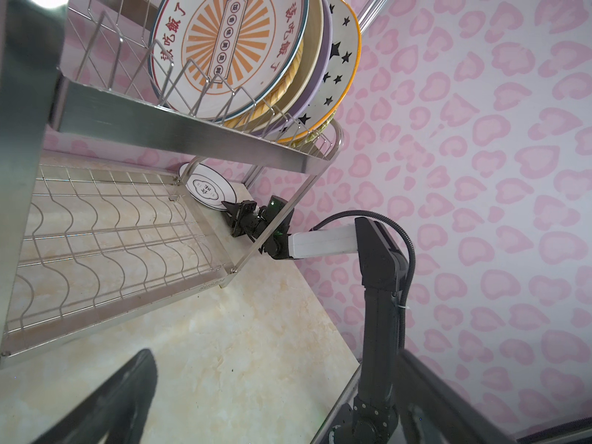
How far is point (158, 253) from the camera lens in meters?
0.503

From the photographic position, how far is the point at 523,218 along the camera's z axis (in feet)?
2.084

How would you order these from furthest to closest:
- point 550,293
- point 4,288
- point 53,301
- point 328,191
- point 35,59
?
point 328,191
point 550,293
point 53,301
point 4,288
point 35,59

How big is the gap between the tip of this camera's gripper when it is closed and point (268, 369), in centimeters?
48.7

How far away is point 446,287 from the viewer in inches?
27.90

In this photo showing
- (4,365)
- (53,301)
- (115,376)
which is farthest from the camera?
(53,301)

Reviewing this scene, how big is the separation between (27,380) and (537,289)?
937 mm

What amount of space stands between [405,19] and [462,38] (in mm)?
161

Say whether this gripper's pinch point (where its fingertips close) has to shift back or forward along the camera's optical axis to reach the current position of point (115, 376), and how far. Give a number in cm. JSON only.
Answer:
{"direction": "back", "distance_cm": 2.0}

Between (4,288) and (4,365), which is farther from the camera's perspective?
(4,365)

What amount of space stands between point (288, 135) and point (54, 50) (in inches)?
10.41

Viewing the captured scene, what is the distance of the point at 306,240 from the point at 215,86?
35.6 centimetres

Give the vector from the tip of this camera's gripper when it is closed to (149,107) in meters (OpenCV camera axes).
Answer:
(-0.081, -0.117, 0.052)

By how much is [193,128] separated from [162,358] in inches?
14.68

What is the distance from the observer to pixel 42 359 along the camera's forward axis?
28.7 centimetres

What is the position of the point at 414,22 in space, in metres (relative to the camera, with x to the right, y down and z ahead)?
(0.326, -0.521, 0.731)

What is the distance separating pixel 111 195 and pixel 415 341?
0.858 metres

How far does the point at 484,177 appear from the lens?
2.192ft

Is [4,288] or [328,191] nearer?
[4,288]

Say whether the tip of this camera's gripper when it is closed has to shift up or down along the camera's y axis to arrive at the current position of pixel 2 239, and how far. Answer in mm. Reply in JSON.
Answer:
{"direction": "up", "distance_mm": 40}

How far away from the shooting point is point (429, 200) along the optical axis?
0.727 m

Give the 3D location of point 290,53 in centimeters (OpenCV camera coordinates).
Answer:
(-0.7, -15.6, 24.7)

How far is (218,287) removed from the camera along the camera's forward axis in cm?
56.2

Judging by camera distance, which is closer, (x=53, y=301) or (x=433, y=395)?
(x=433, y=395)

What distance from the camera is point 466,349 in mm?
687

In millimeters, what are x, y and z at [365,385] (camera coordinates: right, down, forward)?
(120, 268, 451)

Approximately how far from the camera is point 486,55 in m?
0.662
